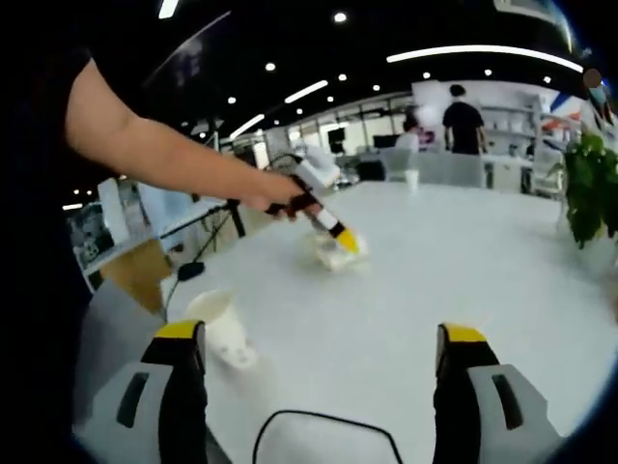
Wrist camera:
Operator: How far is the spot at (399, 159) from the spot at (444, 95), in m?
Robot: around 3.27 m
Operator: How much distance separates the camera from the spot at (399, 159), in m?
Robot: around 2.15 m
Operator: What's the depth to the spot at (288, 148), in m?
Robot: around 5.44 m
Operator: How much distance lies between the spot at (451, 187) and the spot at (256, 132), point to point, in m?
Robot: around 5.87 m
